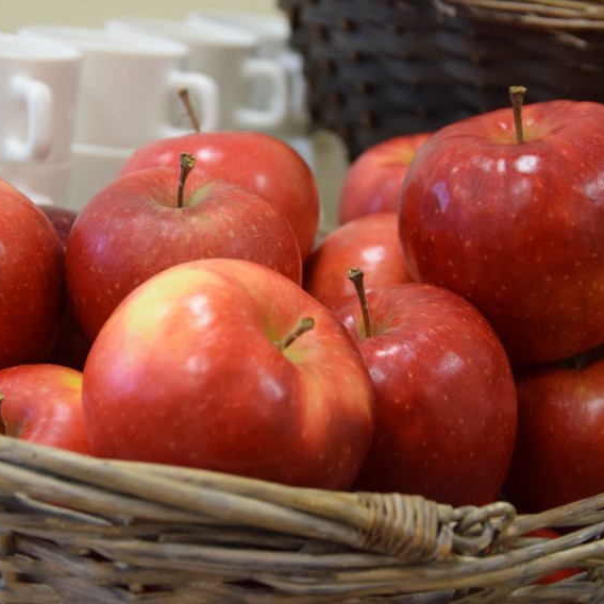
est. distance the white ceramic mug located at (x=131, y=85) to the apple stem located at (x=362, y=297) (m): 0.268
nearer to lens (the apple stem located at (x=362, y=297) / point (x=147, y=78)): apple stem located at (x=362, y=297)
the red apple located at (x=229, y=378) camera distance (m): 0.474
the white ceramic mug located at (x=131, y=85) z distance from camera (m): 0.770
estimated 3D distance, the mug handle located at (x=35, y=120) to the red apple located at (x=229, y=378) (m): 0.238
